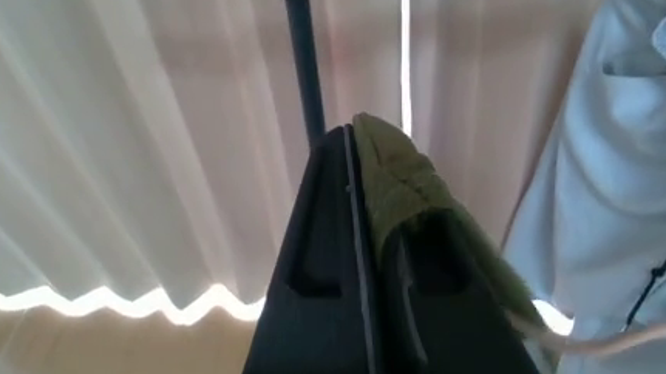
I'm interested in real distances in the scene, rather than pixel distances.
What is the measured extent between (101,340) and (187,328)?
9.46 inches

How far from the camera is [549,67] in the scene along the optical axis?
0.708m

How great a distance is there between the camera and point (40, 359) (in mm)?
1339

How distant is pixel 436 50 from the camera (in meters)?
0.687

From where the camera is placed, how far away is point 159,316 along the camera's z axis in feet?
4.569

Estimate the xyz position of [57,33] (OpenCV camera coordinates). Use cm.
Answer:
(-39.8, -22.3, 70.2)

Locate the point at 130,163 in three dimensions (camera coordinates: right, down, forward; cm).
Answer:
(-37.1, -4.5, 90.5)

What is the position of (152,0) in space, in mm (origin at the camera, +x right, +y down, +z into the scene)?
(-245, -252, 658)

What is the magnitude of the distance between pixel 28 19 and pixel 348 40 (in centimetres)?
45.4

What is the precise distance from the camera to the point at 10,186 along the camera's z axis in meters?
0.955

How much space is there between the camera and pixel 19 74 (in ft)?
2.469

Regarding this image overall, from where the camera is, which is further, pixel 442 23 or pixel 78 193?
pixel 78 193

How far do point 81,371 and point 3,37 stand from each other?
0.943m

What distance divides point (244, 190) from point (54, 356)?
82.8 cm

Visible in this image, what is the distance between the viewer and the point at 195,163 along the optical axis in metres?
0.906

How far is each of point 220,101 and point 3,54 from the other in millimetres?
326

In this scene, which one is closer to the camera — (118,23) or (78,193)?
(118,23)

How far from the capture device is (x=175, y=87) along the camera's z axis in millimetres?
774

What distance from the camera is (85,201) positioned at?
994 millimetres

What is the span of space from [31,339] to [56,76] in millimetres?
955
